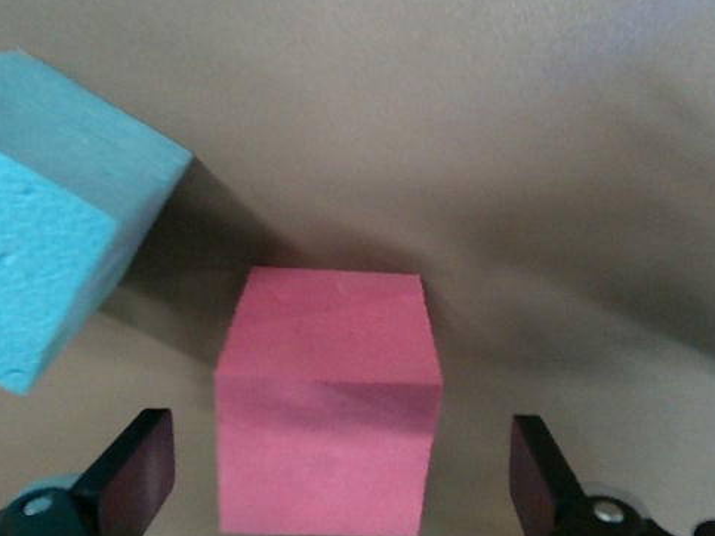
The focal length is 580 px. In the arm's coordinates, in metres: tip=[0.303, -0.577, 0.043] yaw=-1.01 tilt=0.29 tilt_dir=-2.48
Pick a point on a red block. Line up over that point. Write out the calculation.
Red block: pixel (327, 403)
Spot straight below the gripper: (343, 443)
Error right in the picture ≈ -0.002 m
Error up in the picture ≈ 0.020 m
Picture right, in the arm's axes = (cos(yaw), sin(yaw)) = (cos(-1.01), sin(-1.01)) = (0.532, -0.847)
Picture up, in the arm's axes = (-sin(yaw), cos(yaw)) = (0.847, 0.532)
Move = error right × picture right + error up × picture up = -0.002 × (0.532, -0.847) + 0.020 × (0.847, 0.532) = (0.016, 0.012) m
New position = tip + move = (0.303, -0.577) + (0.016, 0.012) = (0.319, -0.565) m
Length of the move = √(0.016² + 0.012²) = 0.02000 m
Already lined up (within 0.02 m)? 0.02000 ≥ 0.02, so no
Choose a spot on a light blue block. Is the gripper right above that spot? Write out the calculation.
Light blue block: pixel (5, 228)
Spot straight below the gripper: (343, 443)
Error right in the picture ≈ -0.071 m
Error up in the picture ≈ 0.073 m
Picture right, in the arm's axes = (cos(yaw), sin(yaw)) = (cos(-1.01), sin(-1.01)) = (0.532, -0.847)
Picture up, in the arm's axes = (-sin(yaw), cos(yaw)) = (0.847, 0.532)
Move = error right × picture right + error up × picture up = -0.071 × (0.532, -0.847) + 0.073 × (0.847, 0.532) = (0.024, 0.099) m
New position = tip + move = (0.303, -0.577) + (0.024, 0.099) = (0.327, -0.478) m
Length of the move = √(0.024² + 0.099²) = 0.102 m
Lined up (within 0.02 m)? 0.102 ≥ 0.02, so no
